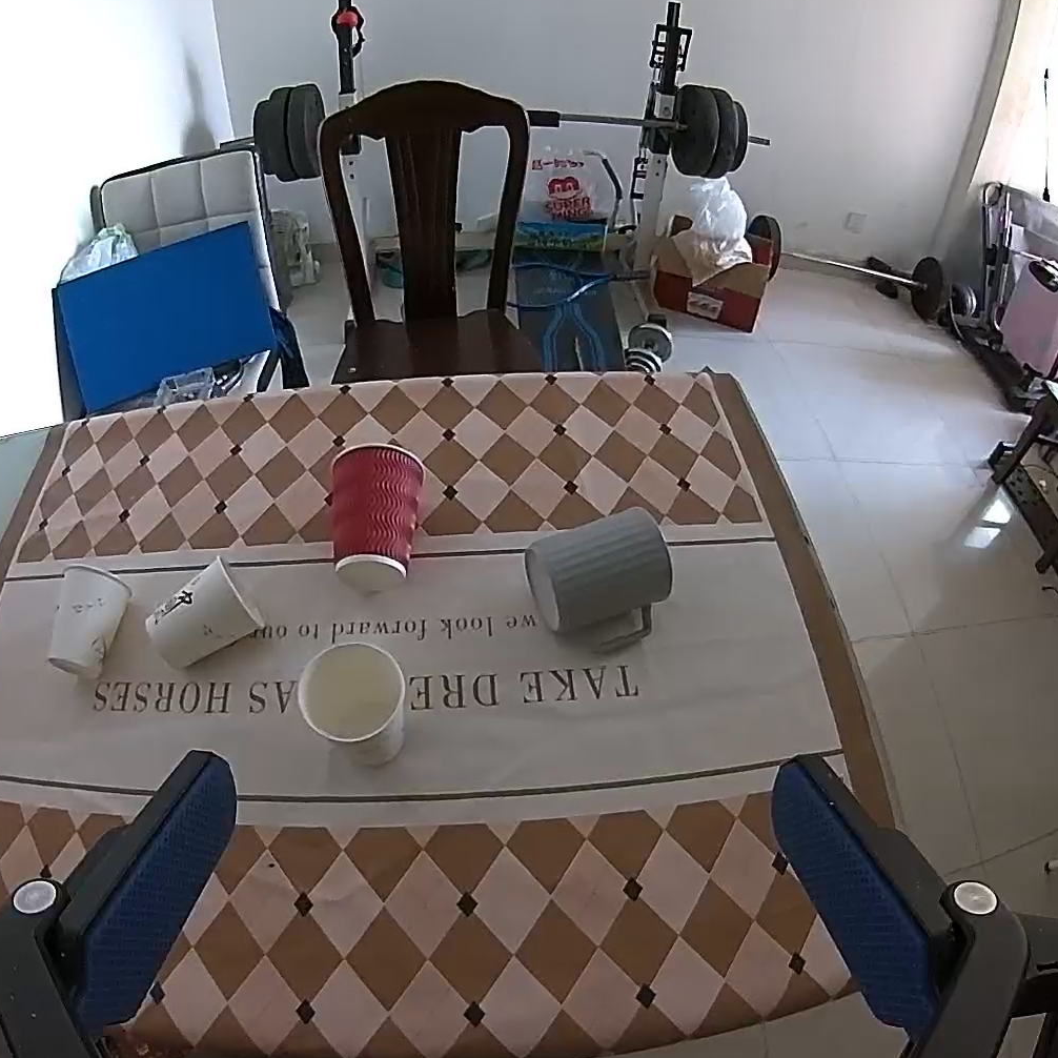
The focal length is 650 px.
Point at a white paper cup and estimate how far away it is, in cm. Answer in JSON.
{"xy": [351, 691], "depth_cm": 45.6}
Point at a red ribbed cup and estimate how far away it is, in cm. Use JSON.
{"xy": [375, 482], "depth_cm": 55.7}
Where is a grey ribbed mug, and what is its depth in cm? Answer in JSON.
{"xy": [597, 572], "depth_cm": 50.9}
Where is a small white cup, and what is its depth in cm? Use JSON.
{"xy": [95, 595], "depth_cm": 50.8}
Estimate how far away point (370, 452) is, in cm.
56.5
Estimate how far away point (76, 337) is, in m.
1.072
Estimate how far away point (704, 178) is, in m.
1.755
